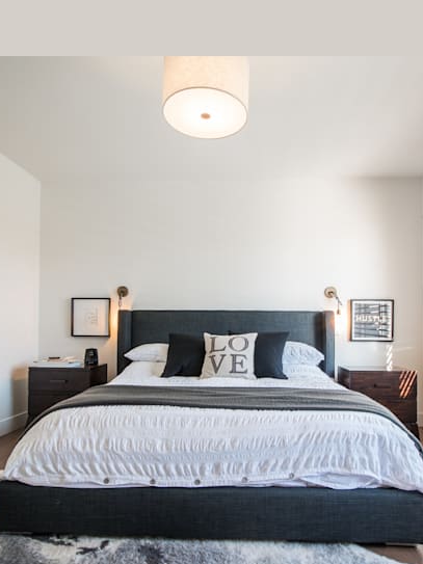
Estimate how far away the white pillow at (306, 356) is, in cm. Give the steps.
Opposite edges: (283, 353), (324, 358)
Actual size ≈ 38.6 cm
Apparent size = √((324 − 283)² + (358 − 353)²) = 41 px
Focal length ≈ 350 px
Depth = focal length × actual size ÷ apparent size = 350 × 38.6 ÷ 41 = 329.5 cm
